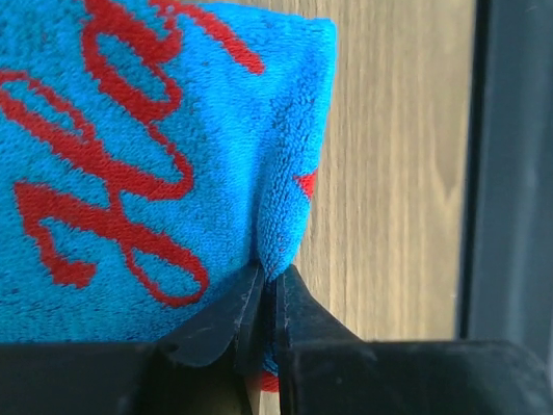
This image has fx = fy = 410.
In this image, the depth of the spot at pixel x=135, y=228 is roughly 11.4 cm.
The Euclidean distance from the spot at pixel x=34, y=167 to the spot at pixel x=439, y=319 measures 21.6 cm.
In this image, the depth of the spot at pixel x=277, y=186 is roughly 12.6 cm.
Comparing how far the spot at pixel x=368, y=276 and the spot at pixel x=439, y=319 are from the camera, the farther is the spot at pixel x=439, y=319.
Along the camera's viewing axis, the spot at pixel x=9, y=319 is 10.4 cm out.
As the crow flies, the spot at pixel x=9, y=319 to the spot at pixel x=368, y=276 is 14.3 cm.
